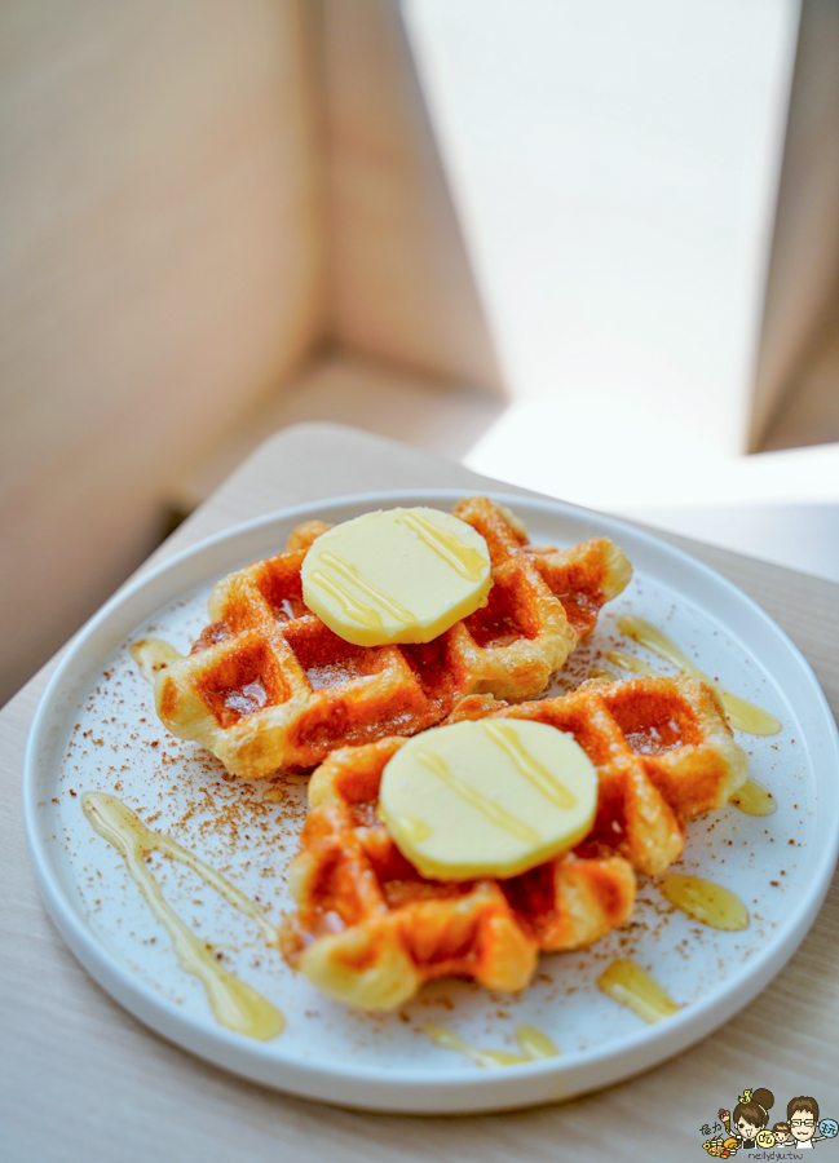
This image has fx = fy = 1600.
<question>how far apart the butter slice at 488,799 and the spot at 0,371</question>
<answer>roughly 278 millimetres</answer>
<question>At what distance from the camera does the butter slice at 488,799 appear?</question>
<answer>roughly 375 millimetres</answer>
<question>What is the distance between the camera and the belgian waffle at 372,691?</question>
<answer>roughly 417 millimetres</answer>
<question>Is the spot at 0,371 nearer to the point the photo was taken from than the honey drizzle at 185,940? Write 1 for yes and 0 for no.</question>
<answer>0</answer>
